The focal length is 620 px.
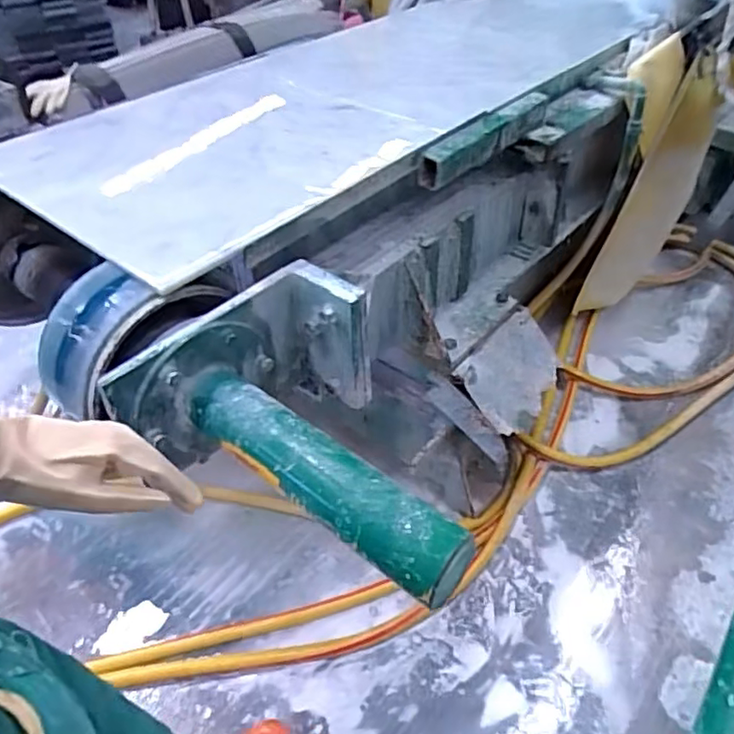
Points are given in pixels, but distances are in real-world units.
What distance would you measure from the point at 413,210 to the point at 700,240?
1.249 metres

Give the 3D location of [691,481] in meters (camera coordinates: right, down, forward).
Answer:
(0.776, 0.272, 1.471)

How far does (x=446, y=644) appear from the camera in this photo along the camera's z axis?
49.14 inches

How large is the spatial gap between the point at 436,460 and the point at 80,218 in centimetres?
81.1

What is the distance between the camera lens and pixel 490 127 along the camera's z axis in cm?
113.7

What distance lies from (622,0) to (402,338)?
1127 millimetres

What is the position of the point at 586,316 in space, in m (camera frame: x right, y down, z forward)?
(0.663, -0.153, 1.845)

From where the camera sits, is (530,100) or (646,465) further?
(646,465)

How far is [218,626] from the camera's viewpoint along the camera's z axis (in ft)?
4.156

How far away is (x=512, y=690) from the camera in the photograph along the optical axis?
1.183 m

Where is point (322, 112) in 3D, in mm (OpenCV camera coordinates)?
(-83, -481, 1155)

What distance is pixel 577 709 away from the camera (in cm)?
115.5

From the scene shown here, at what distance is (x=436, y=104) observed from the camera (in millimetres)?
1216

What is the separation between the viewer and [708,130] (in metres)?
1.402

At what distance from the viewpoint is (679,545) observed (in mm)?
1362

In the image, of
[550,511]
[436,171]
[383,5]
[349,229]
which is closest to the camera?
[436,171]

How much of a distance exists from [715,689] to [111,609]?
1163 millimetres

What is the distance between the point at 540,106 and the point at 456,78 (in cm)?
21.6

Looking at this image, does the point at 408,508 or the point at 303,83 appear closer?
the point at 408,508

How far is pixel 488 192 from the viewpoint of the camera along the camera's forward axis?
1281mm

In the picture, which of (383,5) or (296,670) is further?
(383,5)

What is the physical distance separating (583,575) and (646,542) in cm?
16.3

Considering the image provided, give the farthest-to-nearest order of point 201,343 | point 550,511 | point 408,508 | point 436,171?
point 550,511, point 436,171, point 201,343, point 408,508
